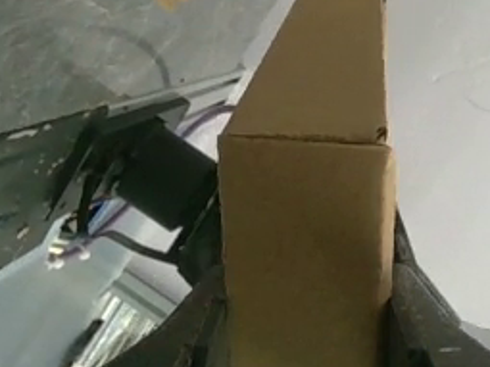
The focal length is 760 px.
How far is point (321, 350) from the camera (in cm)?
12.5
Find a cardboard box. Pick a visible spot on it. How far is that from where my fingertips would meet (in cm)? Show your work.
Where the fingertips would meet: pixel (307, 267), depth ≈ 14.9 cm
Cardboard box: pixel (304, 156), depth ≈ 11.1 cm
Ahead = object depth - fingertip depth = 11.1 - 14.9 = -3.8 cm
Right of the fingertips ≈ 0.0 cm
Down from the fingertips ≈ -2.1 cm
Straight-line distance = √(ahead² + right² + down²) = √((-3.8)² + 0.0² + (-2.1)²) = 4.3 cm
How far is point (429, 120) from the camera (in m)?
0.825
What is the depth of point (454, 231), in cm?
84.9
